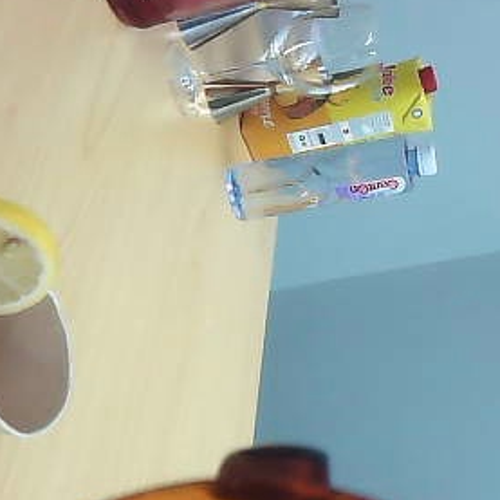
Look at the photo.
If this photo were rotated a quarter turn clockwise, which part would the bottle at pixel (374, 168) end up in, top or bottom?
Bottom

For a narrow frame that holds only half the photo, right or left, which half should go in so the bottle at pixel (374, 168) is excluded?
Left

